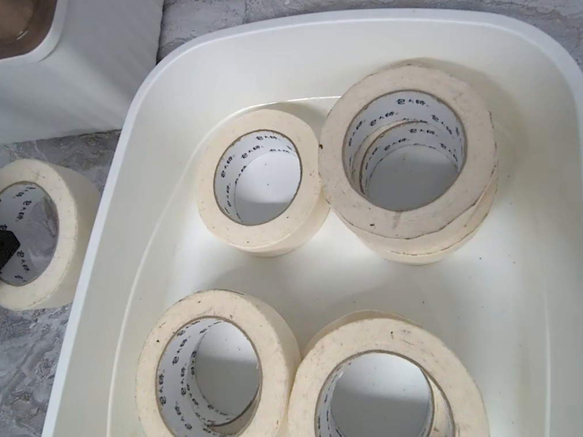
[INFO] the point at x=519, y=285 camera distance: 0.275 m.
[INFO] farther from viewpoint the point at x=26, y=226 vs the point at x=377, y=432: The point at x=26, y=226.
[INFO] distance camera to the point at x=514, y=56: 0.252 m.
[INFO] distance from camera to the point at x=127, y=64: 0.409 m.
